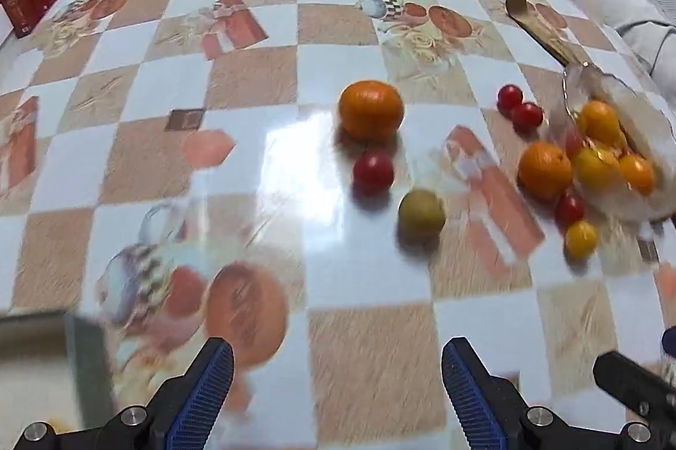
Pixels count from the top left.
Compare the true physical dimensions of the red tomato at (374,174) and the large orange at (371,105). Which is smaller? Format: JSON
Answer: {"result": "red tomato"}
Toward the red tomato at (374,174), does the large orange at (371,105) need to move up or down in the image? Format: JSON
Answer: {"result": "down"}
